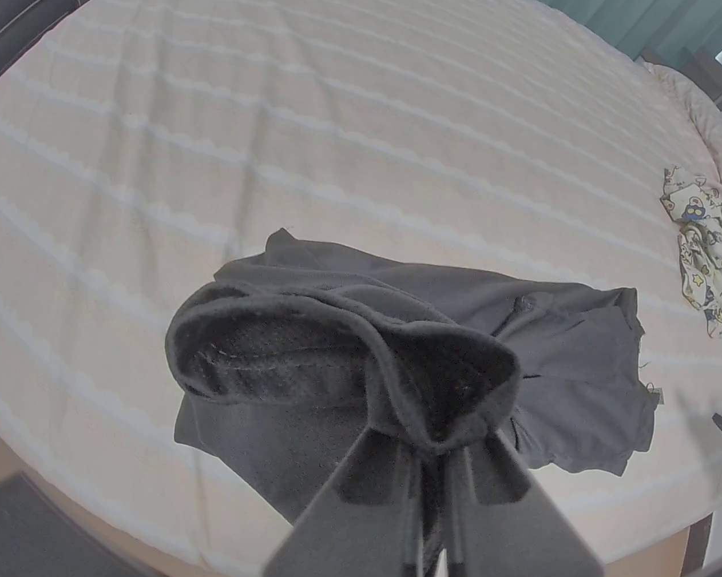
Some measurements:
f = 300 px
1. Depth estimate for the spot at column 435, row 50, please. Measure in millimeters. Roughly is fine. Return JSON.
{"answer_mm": 366}
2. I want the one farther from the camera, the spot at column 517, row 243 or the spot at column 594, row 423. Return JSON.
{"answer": "spot at column 517, row 243"}
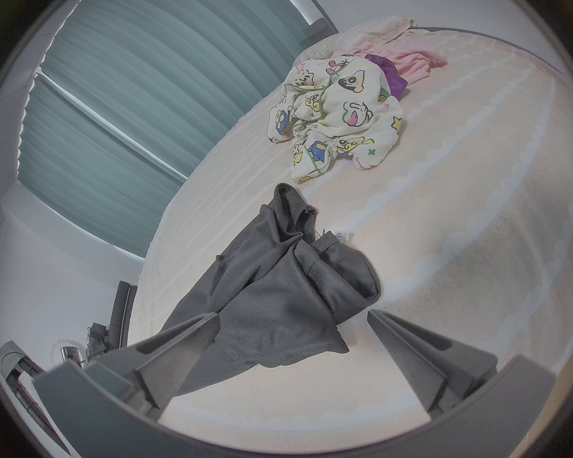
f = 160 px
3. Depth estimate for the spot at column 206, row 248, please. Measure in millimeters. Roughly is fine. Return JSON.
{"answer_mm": 328}
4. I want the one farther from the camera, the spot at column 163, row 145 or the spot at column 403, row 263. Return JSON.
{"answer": "spot at column 163, row 145"}
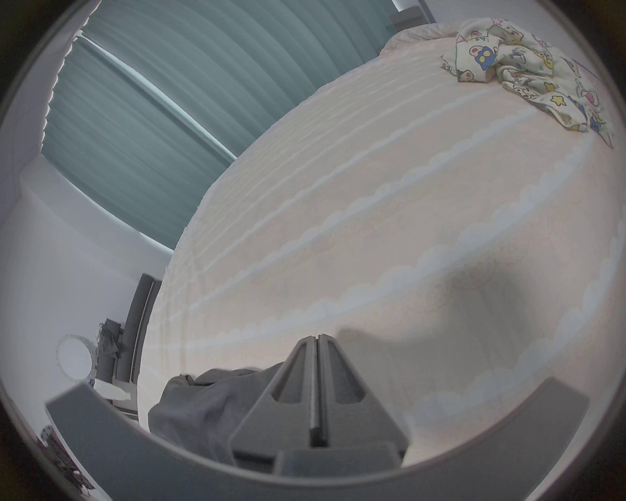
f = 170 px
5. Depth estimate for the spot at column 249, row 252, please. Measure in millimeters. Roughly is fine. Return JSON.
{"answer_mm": 225}
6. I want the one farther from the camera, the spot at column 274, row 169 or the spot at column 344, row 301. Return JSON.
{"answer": "spot at column 274, row 169"}
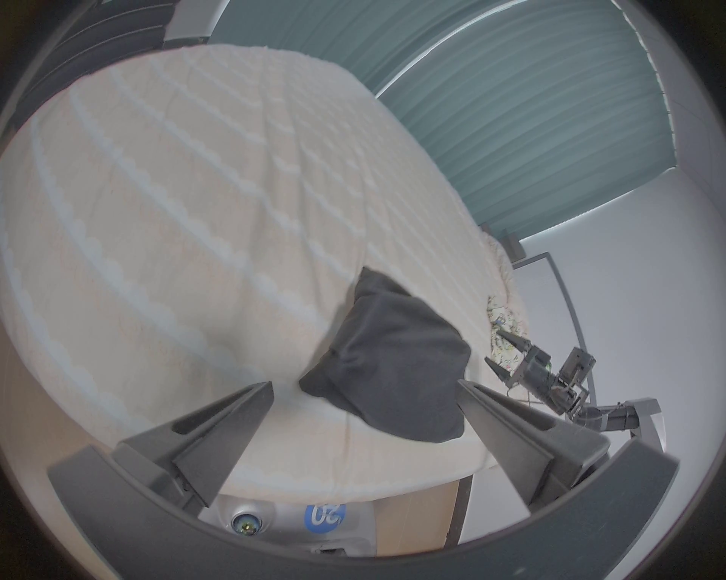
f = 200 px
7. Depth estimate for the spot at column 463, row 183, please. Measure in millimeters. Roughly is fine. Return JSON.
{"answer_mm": 1395}
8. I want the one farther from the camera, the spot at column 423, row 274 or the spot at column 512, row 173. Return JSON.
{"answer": "spot at column 512, row 173"}
